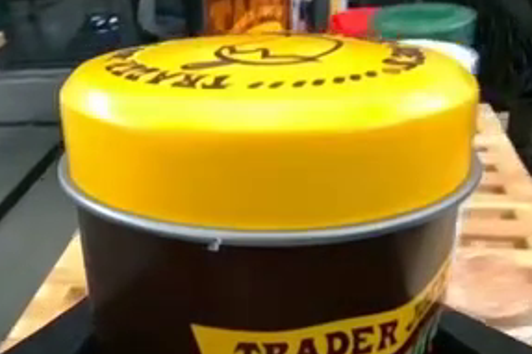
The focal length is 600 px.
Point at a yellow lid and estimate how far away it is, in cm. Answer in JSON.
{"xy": [266, 132], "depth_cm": 5.7}
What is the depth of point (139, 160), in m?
0.062
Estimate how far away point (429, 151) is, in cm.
6.1
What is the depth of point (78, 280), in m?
0.314
